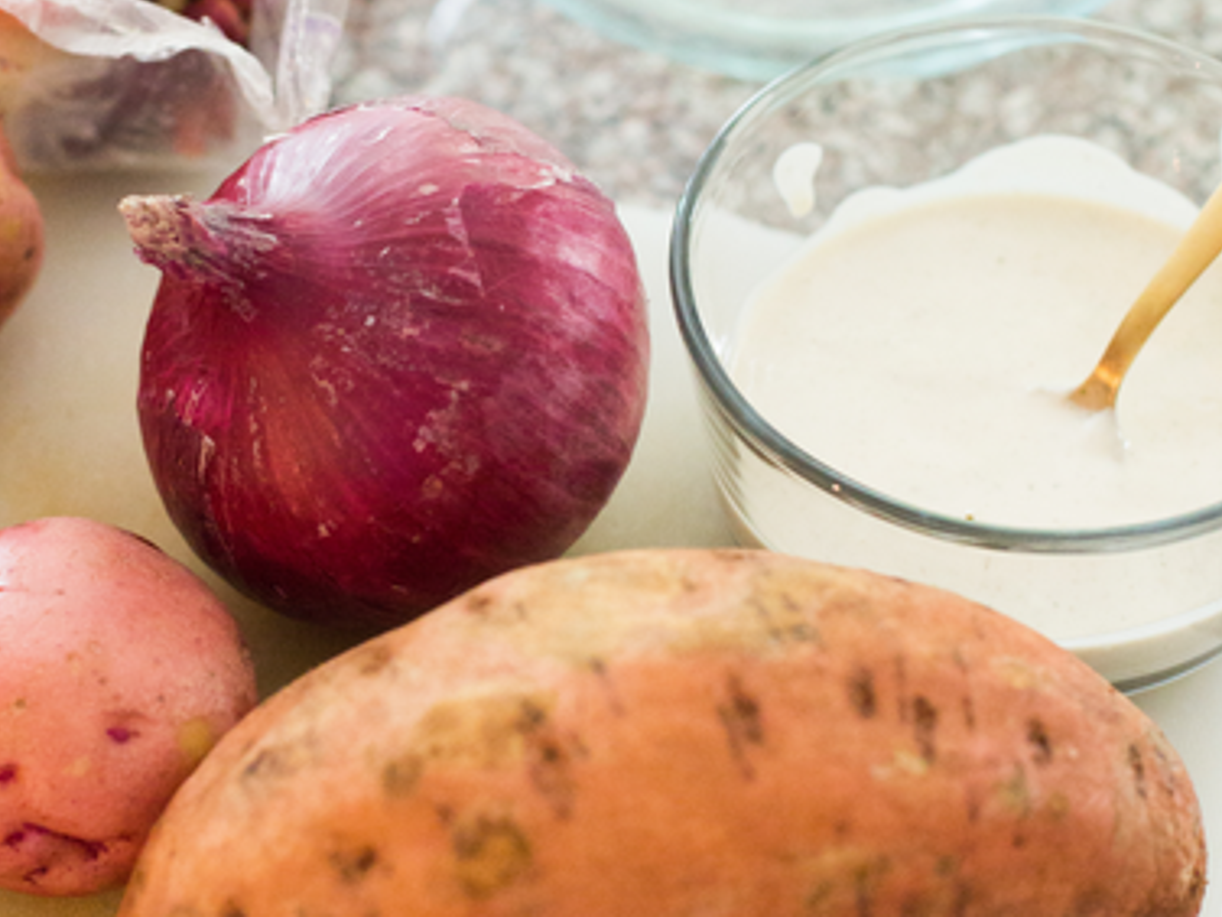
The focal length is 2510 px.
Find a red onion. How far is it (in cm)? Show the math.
Pixel: (388, 359)
Endpoints: (199, 547), (576, 177)
Apparent size = √((576 - 199)² + (547 - 177)²) = 528 px
Physical size ≈ 9.7 cm
Distance from the camera = focal length × physical size / apparent size = 2510 × 9.7 / 528 = 46.1 cm
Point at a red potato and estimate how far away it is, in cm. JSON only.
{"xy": [56, 704], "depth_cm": 43.7}
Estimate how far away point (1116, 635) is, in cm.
47.0
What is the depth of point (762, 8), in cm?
62.8
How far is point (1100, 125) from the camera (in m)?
0.56
